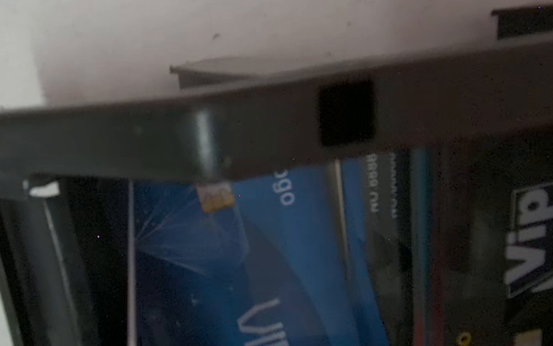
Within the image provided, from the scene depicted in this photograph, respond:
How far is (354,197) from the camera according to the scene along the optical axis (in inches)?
5.61

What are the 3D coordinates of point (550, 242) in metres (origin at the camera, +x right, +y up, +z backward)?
(0.072, -0.019, -0.157)

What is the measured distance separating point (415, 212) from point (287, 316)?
0.04 metres

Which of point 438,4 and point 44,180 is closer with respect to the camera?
point 44,180

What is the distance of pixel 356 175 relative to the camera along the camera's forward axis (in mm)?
141

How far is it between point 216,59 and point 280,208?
40 mm

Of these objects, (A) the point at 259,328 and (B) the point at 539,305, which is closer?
(A) the point at 259,328

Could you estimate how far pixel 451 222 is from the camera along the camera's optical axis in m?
0.14

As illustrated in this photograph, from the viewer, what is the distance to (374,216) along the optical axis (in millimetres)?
146

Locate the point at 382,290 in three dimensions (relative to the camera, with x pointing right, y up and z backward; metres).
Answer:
(0.028, -0.033, -0.153)

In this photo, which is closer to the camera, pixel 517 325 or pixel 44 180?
pixel 44 180

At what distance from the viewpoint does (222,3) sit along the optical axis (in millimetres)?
126

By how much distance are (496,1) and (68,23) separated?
11.8 cm

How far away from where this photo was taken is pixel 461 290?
15.1 centimetres

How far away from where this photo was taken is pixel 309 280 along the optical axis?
0.14 meters

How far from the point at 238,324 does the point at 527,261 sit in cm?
8.2

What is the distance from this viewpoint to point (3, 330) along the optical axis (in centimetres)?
12.1
